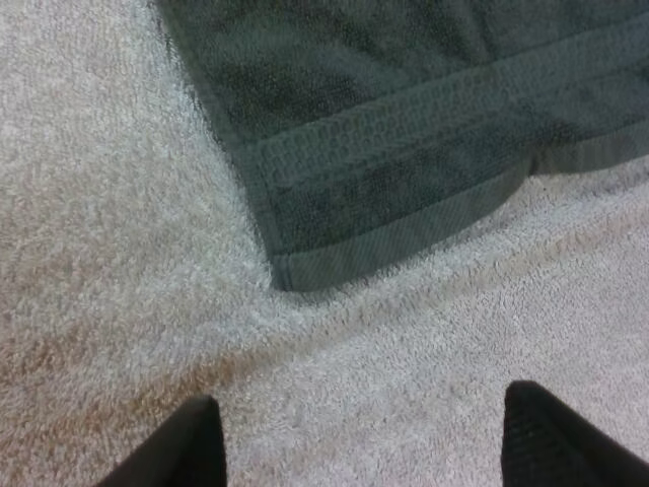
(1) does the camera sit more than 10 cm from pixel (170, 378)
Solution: Yes.
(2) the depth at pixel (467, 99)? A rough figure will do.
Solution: Estimated at 29 cm.
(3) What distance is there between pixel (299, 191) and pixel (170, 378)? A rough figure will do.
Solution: It's about 9 cm.
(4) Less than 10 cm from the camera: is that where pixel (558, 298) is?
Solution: No.
